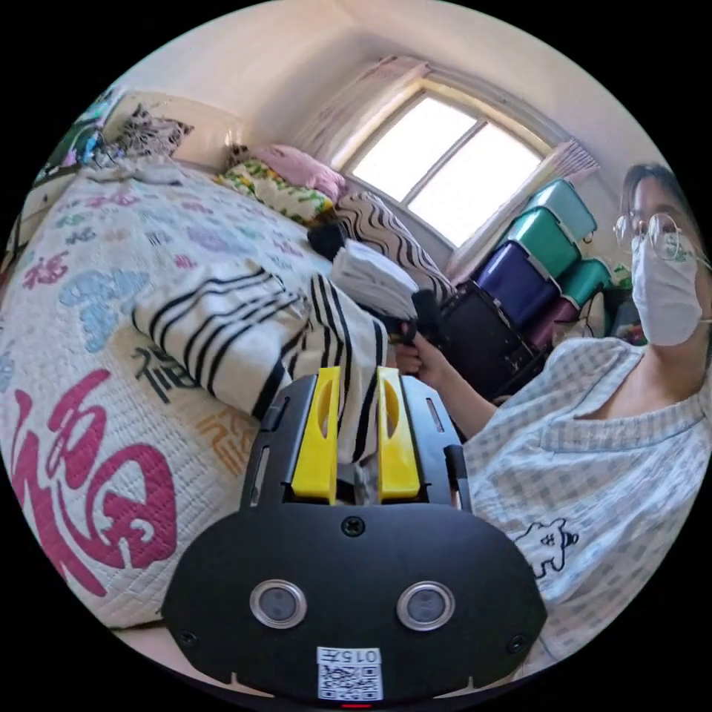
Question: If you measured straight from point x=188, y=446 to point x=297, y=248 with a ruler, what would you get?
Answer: 73 cm

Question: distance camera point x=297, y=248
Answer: 67 cm

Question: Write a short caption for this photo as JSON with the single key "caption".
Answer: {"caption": "A gripper with yellow fingers near a striped garment beside a bed, with a person and stacked storage boxes on the right"}

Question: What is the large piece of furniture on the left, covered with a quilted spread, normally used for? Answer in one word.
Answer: Sleeping

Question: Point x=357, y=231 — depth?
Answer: 110 cm

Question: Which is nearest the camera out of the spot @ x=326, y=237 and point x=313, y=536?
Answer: Point x=313, y=536

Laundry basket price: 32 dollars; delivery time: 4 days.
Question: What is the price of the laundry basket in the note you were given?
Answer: The laundry basket costs 32 dollars.

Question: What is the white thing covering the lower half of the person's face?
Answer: A face mask

